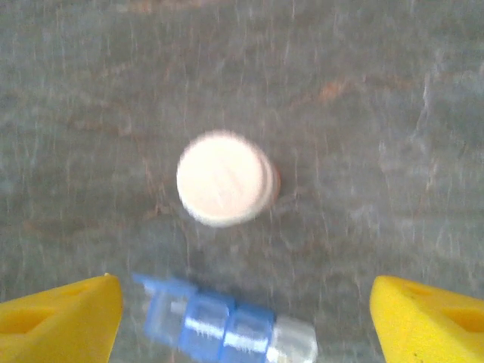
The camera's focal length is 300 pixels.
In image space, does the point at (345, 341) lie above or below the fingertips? Below
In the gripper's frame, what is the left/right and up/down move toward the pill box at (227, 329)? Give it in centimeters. 1.2 centimeters left, 10.1 centimeters down
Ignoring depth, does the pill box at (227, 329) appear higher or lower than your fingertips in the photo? Lower
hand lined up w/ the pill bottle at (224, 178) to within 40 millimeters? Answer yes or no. Yes
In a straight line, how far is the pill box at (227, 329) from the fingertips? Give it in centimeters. 12.0 centimeters
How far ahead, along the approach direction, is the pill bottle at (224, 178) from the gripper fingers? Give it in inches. 2.0 inches
